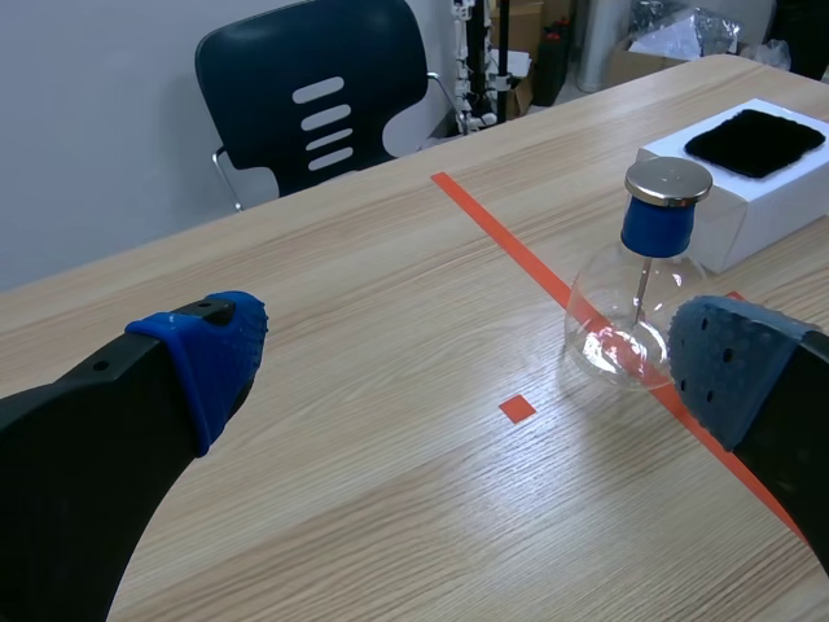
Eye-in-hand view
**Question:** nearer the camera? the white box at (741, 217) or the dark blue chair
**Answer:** The white box

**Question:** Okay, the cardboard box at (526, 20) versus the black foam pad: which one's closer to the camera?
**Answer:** The black foam pad

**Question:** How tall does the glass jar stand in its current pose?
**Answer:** 15.4cm

